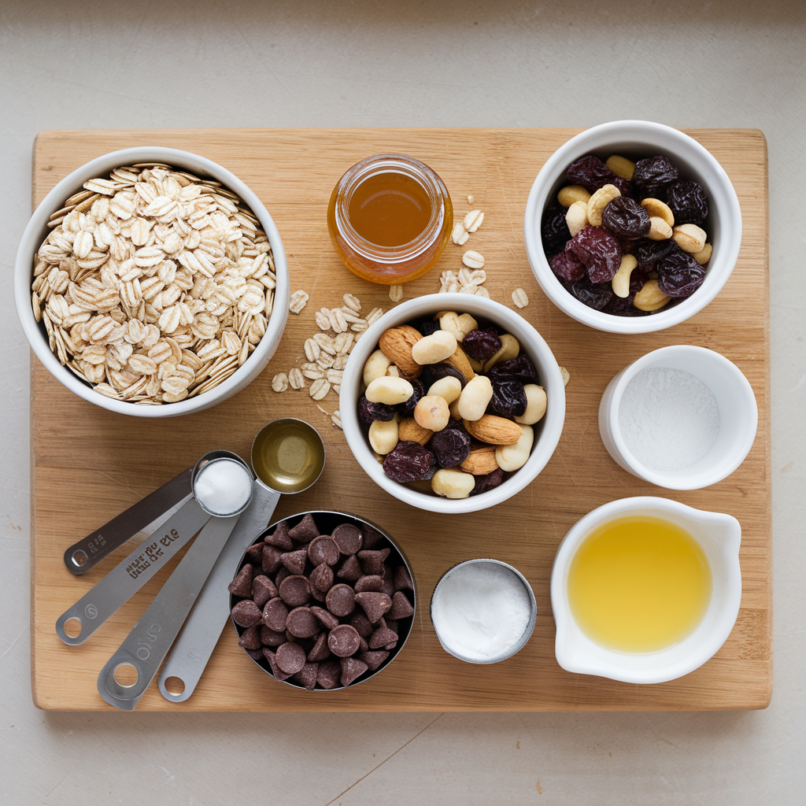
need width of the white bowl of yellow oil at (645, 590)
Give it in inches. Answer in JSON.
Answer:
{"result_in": 3.3}
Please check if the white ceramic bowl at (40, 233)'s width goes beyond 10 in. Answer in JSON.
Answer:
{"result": false}
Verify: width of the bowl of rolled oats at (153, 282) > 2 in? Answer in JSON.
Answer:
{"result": true}
